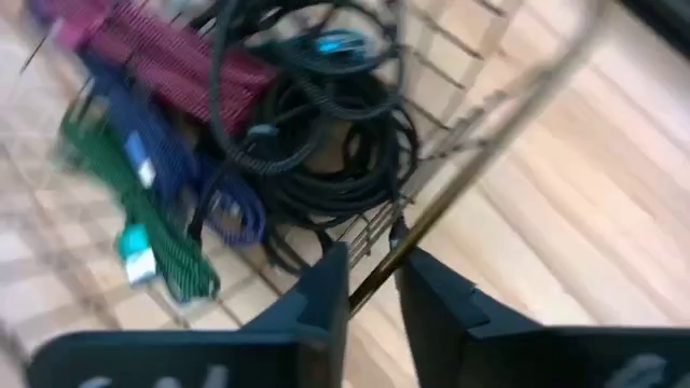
pixel (478, 300)-pixel (132, 255) closer to camera: pixel (478, 300)
pixel (435, 212)/pixel (21, 158) farther from lens: pixel (21, 158)
camera range to pixel (41, 98) (centimetres): 27
pixel (488, 93) observed depth (centimetres): 21
spatial distance pixel (132, 255) to pixel (488, 93) (centimetres): 21
real distance pixel (435, 212) to pixel (478, 300) (centimetres): 15
